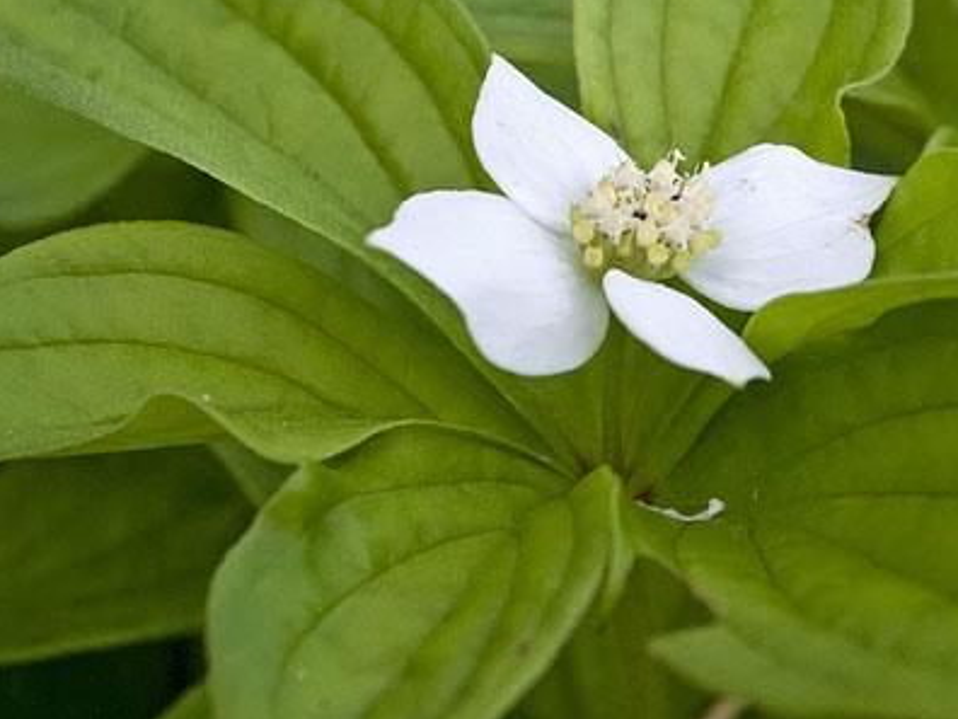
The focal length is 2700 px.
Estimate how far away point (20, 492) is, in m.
0.178
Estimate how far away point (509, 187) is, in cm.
14.9
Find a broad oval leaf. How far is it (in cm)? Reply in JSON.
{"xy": [117, 369], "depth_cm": 14.6}
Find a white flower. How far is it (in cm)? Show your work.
Position in the image: (627, 240)
Opposite edges: (376, 231), (874, 245)
Size in the image = √((874 − 376)² + (245 − 231)²) = 498 px
True size ≈ 2.7 cm
Depth = focal length × true size ÷ size in the image = 2700 × 2.7 ÷ 498 = 14.6 cm
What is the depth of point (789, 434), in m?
0.149
